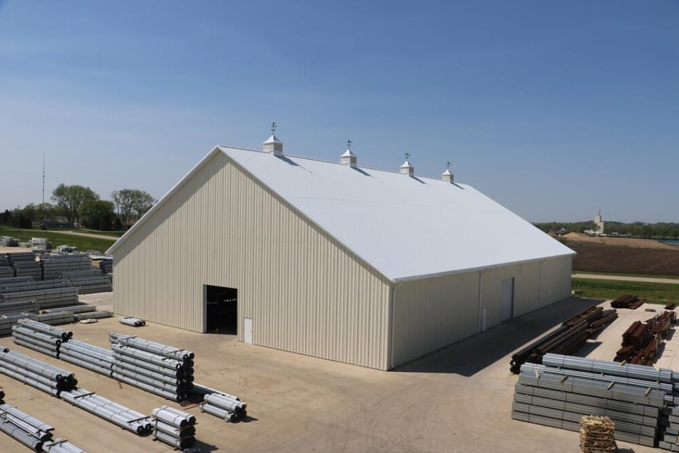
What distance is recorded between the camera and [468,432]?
1320cm

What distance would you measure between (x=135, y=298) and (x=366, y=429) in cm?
1803

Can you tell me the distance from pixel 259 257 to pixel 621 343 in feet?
55.8

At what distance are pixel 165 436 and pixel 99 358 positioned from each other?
6630 millimetres

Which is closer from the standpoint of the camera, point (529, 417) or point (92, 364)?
point (529, 417)

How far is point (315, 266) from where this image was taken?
19894mm

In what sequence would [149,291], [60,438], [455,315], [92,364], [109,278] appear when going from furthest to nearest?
[109,278] > [149,291] > [455,315] > [92,364] > [60,438]

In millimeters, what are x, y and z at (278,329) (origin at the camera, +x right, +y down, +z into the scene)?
(-2487, 4221, 20915)

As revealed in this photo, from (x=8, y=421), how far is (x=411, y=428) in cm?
1031

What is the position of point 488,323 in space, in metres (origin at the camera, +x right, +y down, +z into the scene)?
(7.46, 4.87, 25.43)

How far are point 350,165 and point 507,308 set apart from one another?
1206 cm

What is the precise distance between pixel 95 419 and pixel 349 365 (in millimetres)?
8598

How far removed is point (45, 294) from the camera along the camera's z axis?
2947 centimetres

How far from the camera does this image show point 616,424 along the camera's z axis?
13176 mm

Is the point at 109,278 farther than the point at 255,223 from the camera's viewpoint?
Yes

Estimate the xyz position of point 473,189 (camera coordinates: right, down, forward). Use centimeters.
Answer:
(1126, -308, 4272)

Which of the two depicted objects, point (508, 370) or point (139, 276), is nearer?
point (508, 370)

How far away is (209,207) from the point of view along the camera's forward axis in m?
23.9

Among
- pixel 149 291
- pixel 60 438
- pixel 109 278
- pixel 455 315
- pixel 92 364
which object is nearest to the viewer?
pixel 60 438

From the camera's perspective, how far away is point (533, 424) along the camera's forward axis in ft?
45.7

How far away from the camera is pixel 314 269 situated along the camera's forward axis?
19.9m

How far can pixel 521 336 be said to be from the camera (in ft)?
80.1

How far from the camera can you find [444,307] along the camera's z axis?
21.2 metres
